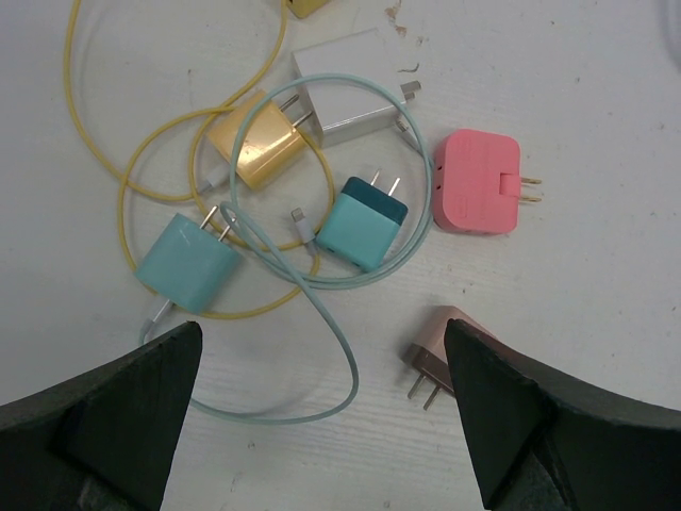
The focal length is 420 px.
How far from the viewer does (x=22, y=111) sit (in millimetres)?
241

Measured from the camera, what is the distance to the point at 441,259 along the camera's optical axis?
0.27m

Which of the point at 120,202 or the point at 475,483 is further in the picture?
the point at 475,483

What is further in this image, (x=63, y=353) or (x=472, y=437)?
(x=63, y=353)

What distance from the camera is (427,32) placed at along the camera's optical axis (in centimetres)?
28.4

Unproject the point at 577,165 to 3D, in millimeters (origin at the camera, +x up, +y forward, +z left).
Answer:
(67, 294, -164)

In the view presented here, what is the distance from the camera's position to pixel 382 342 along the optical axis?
0.865 feet

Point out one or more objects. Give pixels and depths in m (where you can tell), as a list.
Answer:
- brown charger [442,357]
- yellow charger [255,149]: 0.231 m
- pale teal charger [186,261]: 0.223 m
- dark teal charger [362,221]: 0.240 m
- pink adapter [476,181]: 0.262 m
- white charger [351,85]: 0.243 m

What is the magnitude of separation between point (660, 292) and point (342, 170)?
9.66 inches

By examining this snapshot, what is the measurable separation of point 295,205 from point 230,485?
0.567 ft

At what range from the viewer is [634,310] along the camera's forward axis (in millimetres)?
293

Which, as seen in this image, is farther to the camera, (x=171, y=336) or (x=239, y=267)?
(x=239, y=267)

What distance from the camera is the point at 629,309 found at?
292mm

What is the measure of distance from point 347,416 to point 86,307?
16.8cm

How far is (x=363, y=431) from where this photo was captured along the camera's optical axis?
258 mm

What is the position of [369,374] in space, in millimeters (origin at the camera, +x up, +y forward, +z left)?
(-72, 261, -14)

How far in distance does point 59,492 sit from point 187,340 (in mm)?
64

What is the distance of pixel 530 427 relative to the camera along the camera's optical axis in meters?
0.08
